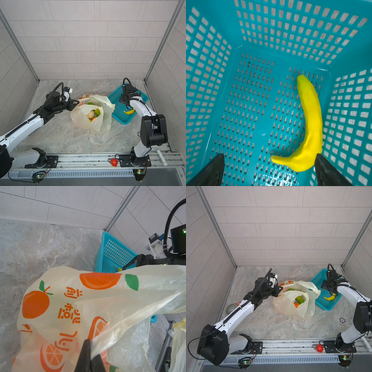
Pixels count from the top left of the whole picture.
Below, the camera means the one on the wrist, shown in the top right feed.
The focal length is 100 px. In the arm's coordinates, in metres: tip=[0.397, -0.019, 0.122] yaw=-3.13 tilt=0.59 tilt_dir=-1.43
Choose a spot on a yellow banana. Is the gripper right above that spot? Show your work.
Yellow banana: at (309, 122)
Going straight down, the gripper lands at: (273, 134)
Gap right in the image ≈ 0.058 m
Gap up in the image ≈ 0.023 m
Image right, in the arm's axes = (cos(yaw), sin(yaw)) = (cos(-3.13), sin(-3.13)) = (-1.000, -0.012)
Image up, in the arm's axes = (-sin(yaw), cos(yaw)) = (0.012, -1.000)
Move = gap right * image right + gap up * image up = 0.058 * (-1.000, -0.012) + 0.023 * (0.012, -1.000) = (-0.058, -0.024) m
New position = tip + move = (0.397, -0.019) + (-0.058, -0.024) = (0.339, -0.043) m
Distance to move = sqrt((-0.058)^2 + (-0.024)^2) = 0.063 m
Lined up (within 0.02 m)? 0.063 >= 0.02, so no
